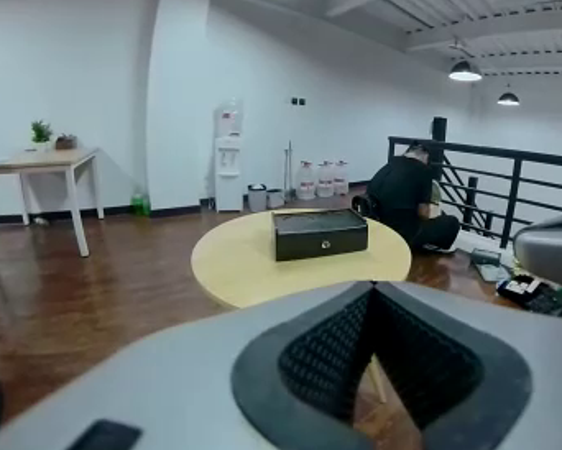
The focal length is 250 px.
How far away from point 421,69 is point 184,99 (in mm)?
4172

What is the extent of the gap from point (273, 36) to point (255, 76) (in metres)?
0.58

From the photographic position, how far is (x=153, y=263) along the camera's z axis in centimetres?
198.1

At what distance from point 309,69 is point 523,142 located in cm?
511.6

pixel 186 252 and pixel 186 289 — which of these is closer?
pixel 186 289

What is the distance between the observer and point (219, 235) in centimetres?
79.8

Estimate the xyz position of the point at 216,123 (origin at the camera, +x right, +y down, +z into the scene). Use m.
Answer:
(-0.797, -1.114, 2.814)

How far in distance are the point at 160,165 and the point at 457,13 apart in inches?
171.08

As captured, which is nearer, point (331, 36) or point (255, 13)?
point (255, 13)

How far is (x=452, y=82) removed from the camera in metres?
4.03

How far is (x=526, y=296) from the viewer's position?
1.07m

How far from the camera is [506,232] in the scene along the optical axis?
1494 millimetres

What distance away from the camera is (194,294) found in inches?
65.75

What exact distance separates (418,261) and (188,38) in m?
3.10

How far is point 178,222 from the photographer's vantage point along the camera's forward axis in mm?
2729

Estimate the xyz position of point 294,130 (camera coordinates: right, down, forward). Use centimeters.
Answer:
(14.2, -125.7, 323.3)

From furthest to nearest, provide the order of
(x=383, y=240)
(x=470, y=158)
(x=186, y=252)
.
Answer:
(x=470, y=158), (x=186, y=252), (x=383, y=240)

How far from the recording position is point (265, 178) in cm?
329.5

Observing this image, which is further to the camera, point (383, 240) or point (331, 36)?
point (331, 36)

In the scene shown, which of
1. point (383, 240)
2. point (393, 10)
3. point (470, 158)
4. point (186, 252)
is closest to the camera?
point (383, 240)

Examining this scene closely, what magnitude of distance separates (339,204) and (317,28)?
8.202 ft

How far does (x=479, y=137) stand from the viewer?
448.4 centimetres

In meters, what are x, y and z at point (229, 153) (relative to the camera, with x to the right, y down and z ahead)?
(-0.592, -0.757, 2.761)
